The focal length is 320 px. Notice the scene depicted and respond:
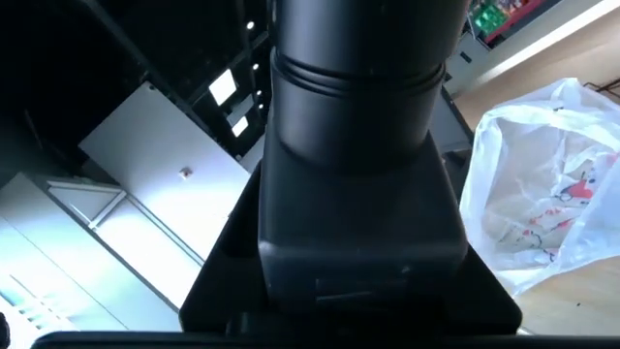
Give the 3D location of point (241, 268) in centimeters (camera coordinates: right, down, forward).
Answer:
(-1.6, 2.2, 7.6)

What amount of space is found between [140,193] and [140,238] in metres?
0.414

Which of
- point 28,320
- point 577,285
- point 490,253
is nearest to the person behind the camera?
point 577,285

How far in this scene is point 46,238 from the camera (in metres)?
2.229

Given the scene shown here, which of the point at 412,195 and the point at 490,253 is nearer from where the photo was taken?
the point at 412,195

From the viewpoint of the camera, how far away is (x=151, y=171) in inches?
115.14

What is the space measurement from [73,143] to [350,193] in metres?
3.588

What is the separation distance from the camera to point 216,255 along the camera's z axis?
0.078 meters

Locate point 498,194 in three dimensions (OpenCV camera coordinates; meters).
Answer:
(0.342, 0.035, 0.576)

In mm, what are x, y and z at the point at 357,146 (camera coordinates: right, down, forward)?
(10, -6, 66)

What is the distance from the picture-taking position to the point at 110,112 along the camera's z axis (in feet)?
9.787

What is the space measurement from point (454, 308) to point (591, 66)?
30.56 inches

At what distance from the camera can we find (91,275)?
226.5cm

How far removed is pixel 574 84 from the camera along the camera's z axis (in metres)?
0.468

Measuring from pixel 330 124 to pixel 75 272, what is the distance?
2842 mm

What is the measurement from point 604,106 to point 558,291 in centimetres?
25.5

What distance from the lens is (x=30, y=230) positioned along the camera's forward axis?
7.266 feet

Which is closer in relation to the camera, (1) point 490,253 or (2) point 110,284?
(1) point 490,253

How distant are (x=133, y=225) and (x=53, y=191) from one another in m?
0.668

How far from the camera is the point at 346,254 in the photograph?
0.060 metres

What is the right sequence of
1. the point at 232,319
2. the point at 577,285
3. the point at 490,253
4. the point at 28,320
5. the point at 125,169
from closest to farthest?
the point at 232,319, the point at 577,285, the point at 490,253, the point at 28,320, the point at 125,169

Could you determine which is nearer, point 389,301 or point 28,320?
point 389,301

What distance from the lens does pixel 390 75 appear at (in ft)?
0.189
